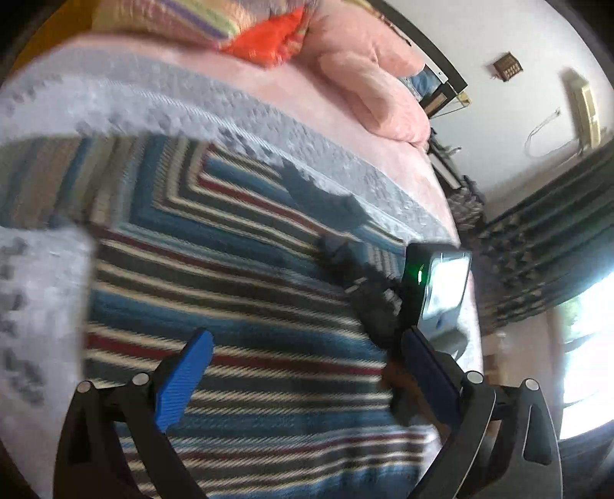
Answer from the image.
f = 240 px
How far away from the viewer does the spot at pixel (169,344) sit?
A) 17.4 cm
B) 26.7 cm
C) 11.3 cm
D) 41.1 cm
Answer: A
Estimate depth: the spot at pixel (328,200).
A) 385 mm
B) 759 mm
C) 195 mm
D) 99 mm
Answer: A
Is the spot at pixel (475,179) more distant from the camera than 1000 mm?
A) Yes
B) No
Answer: A
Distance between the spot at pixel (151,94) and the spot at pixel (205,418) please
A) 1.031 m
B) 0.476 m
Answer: B
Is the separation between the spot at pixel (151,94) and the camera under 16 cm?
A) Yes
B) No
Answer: B
